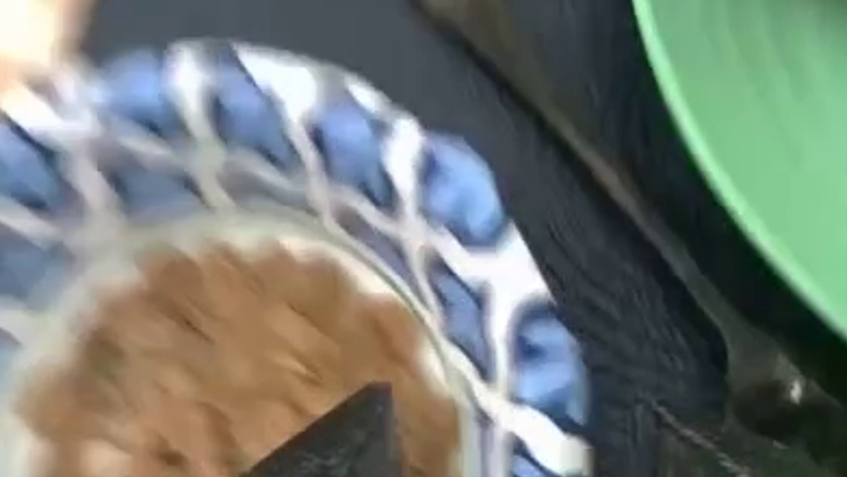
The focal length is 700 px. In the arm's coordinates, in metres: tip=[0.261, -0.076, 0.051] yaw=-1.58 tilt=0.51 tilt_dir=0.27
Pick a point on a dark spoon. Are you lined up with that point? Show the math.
Dark spoon: pixel (761, 374)
Where the gripper would land: (520, 410)
Offset right in the image: about 0.051 m
Offset up in the image: about 0.006 m
Image right, in the arm's axes = (cos(yaw), sin(yaw)) = (cos(-1.58), sin(-1.58)) = (-0.009, -1.000)
Image up, in the arm's axes = (-sin(yaw), cos(yaw)) = (1.000, -0.009)
Move = offset right * image right + offset up * image up = 0.051 * (-0.009, -1.000) + 0.006 * (1.000, -0.009) = (0.006, -0.051) m
Target = tip + move = (0.261, -0.076) + (0.006, -0.051) = (0.267, -0.127) m
Length of the move = sqrt(0.006^2 + (-0.051)^2) = 0.051 m
Lined up (within 0.02 m)? 0.051 >= 0.02, so no
